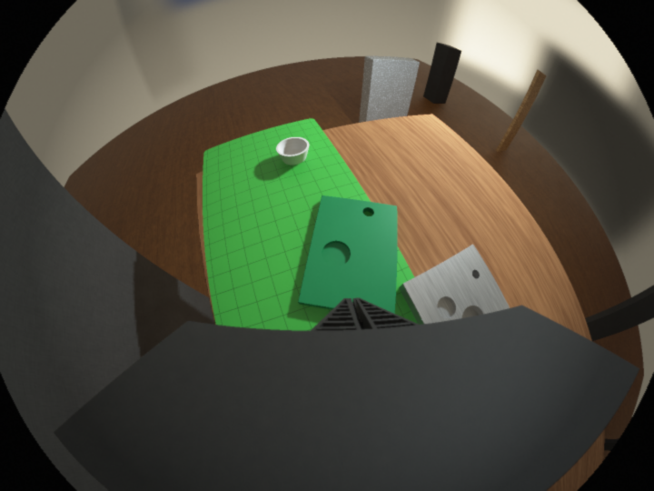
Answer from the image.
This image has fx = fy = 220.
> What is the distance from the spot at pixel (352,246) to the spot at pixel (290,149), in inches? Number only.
9.5
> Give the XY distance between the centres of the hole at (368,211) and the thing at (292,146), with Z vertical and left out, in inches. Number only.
7.4
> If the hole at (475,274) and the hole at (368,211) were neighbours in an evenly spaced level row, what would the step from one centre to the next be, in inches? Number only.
7.2
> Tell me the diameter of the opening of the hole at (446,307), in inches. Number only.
1.1
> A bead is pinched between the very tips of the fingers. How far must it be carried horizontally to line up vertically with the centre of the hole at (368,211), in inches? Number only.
6.6
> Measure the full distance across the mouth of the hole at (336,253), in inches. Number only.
1.5
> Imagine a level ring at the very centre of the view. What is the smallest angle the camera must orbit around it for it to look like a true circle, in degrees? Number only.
28
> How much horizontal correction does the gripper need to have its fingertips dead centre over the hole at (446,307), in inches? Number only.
5.3
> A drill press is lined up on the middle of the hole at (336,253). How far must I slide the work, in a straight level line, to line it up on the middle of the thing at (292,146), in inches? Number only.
8.7
